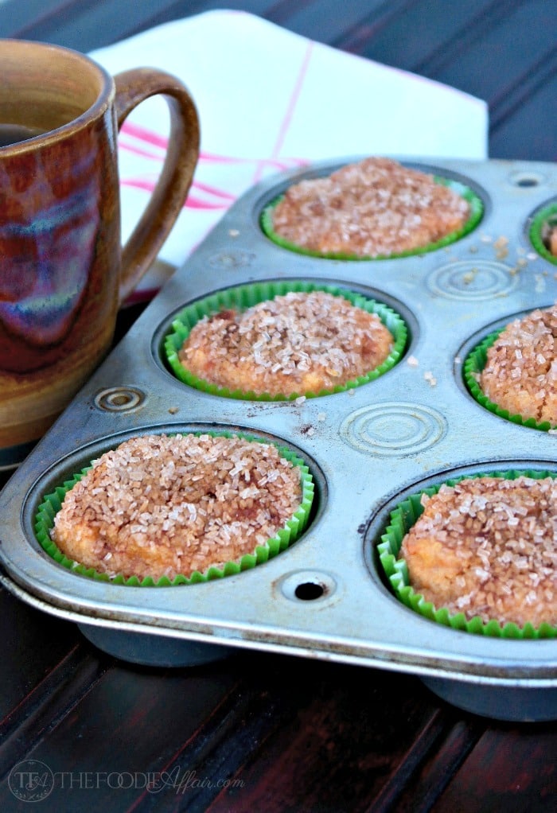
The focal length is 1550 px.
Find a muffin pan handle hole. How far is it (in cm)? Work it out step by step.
Location: (307, 586)
Endpoints: (280, 587), (336, 585)
Size in pixels = sqrt((336 - 280)**2 + (587 - 585)**2) = 56 px
True size ~ 1.4 cm
Depth = focal length * true size / size in pixels = 1550 * 1.4 / 56 = 38.8 cm
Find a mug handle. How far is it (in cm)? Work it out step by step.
Location: (171, 167)
Endpoints: (120, 303), (164, 72)
Size in pixels = sqrt((164 - 120)**2 + (303 - 72)**2) = 235 px
True size ~ 7.5 cm
Depth = focal length * true size / size in pixels = 1550 * 7.5 / 235 = 49.5 cm
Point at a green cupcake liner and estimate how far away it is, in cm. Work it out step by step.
Location: (196, 577)
Endpoints: (40, 543), (308, 519)
Size in pixels = sqrt((308 - 40)**2 + (543 - 519)**2) = 269 px
True size ~ 6.9 cm
Depth = focal length * true size / size in pixels = 1550 * 6.9 / 269 = 39.8 cm
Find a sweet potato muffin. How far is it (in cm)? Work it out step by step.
Location: (176, 505)
Endpoints: (51, 531), (297, 480)
Size in pixels = sqrt((297 - 51)**2 + (531 - 480)**2) = 251 px
True size ~ 6.5 cm
Depth = focal length * true size / size in pixels = 1550 * 6.5 / 251 = 40.1 cm
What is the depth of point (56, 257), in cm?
41.5
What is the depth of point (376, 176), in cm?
54.4
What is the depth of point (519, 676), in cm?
34.5
